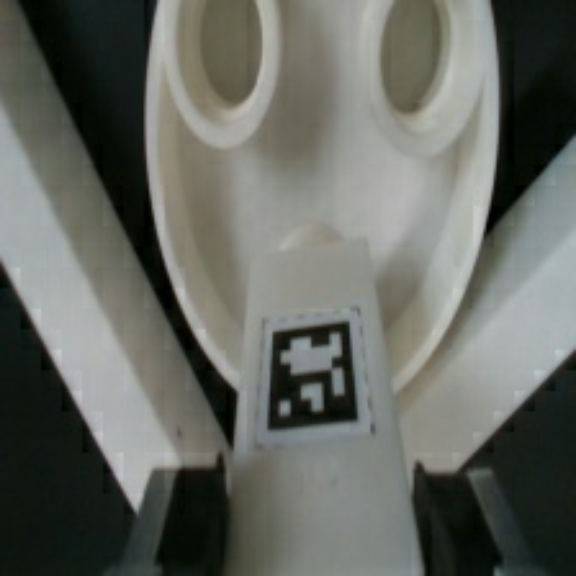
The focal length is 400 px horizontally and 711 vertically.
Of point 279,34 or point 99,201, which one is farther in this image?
point 99,201

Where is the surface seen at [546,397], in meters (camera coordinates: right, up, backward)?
(0.103, -0.026, -0.166)

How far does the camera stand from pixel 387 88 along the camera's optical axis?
5.49 inches

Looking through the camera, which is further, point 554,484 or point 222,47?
point 554,484

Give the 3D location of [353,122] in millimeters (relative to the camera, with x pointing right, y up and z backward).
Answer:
(21, 31, -141)

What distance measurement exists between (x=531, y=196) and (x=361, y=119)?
59mm

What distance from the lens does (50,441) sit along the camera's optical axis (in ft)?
0.575

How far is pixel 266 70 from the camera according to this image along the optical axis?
121 millimetres

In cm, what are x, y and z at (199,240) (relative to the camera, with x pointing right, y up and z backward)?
(-3.3, 0.9, -14.6)

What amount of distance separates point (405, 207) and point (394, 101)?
0.069 feet

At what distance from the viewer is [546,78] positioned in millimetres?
144

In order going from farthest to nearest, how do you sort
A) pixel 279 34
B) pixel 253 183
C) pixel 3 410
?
pixel 3 410 → pixel 253 183 → pixel 279 34

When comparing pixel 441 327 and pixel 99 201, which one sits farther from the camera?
pixel 99 201

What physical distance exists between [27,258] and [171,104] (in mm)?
53

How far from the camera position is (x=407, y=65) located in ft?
0.453

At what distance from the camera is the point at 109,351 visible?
0.440 feet

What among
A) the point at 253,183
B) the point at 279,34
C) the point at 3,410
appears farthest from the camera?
the point at 3,410

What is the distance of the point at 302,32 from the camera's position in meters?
0.136

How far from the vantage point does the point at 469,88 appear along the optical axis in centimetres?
11.9

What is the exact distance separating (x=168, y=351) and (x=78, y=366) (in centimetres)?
3.2

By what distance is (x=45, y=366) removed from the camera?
0.557ft

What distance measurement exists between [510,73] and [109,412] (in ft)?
0.505

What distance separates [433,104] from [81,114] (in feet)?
0.413
